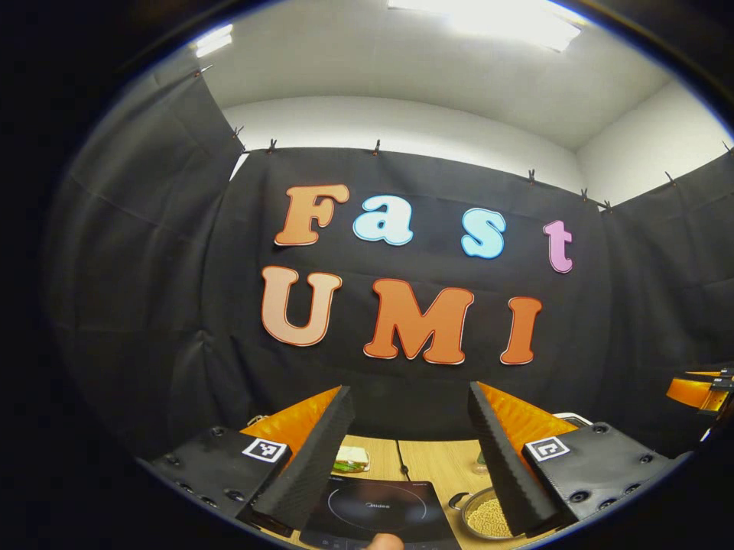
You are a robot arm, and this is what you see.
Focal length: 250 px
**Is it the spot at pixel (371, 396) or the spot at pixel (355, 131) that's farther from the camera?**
the spot at pixel (355, 131)

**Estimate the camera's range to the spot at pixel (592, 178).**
It's 133.6 centimeters away.

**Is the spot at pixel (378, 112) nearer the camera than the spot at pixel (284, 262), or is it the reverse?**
Pretty sure it's the spot at pixel (284, 262).

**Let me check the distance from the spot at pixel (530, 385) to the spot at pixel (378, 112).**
About 229.0 centimeters.

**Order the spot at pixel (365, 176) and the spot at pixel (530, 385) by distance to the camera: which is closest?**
The spot at pixel (530, 385) is nearer.

